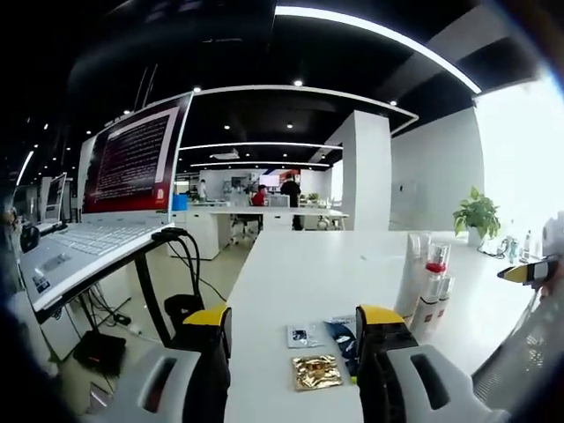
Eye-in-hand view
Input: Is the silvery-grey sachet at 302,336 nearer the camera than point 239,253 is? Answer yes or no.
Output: yes
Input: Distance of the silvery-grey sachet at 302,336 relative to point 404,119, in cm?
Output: Looks like 391 centimeters.
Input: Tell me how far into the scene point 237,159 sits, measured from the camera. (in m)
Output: Point 237,159 sits about 4.85 meters away.
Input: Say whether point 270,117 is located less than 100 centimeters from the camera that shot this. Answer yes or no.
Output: no
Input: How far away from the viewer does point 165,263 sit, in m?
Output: Looks like 2.27 meters.
